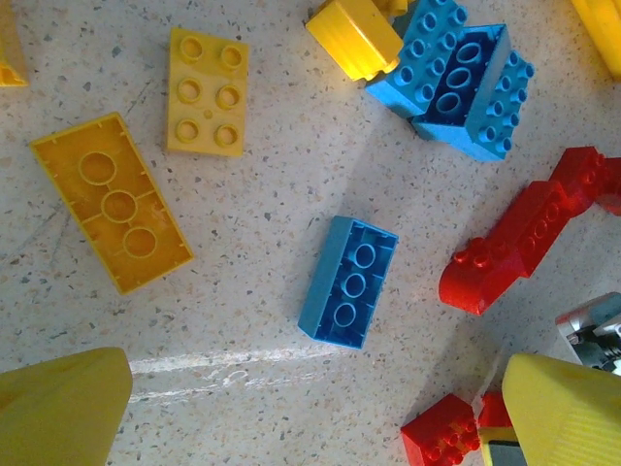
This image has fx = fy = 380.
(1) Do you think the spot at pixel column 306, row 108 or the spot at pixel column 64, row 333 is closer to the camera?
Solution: The spot at pixel column 64, row 333
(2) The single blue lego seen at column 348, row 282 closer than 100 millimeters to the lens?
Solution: No
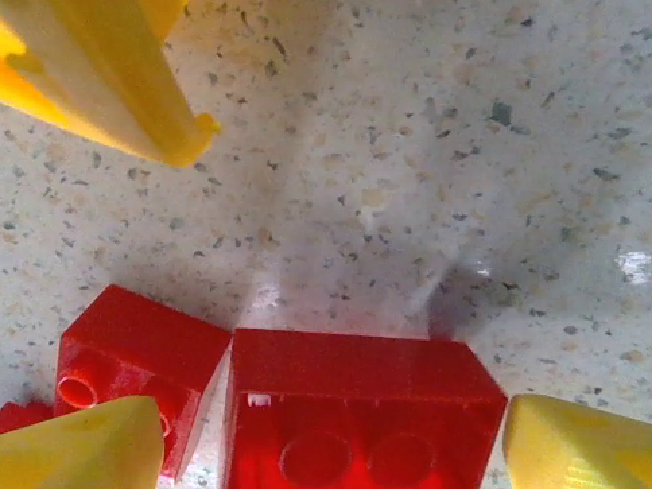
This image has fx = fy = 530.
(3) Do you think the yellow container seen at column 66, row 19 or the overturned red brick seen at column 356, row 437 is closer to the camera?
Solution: The yellow container
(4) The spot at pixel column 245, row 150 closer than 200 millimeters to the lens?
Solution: Yes
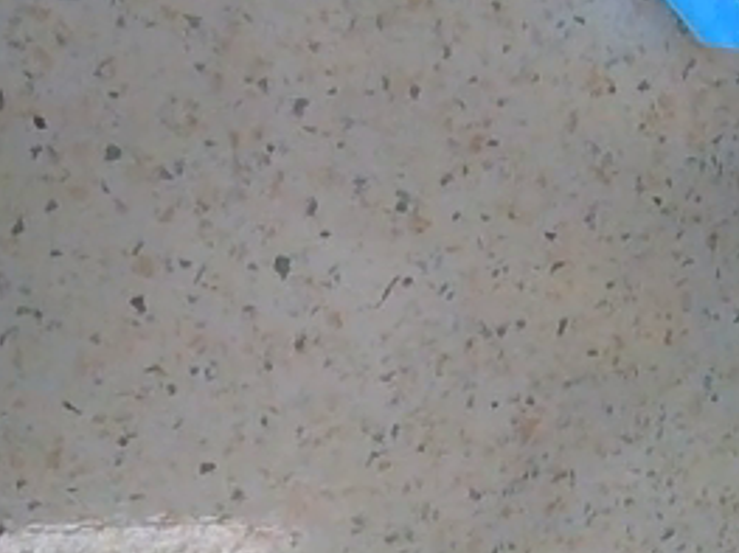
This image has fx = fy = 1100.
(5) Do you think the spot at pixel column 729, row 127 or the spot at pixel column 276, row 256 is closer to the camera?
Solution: The spot at pixel column 276, row 256
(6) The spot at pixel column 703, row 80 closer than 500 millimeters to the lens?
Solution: Yes
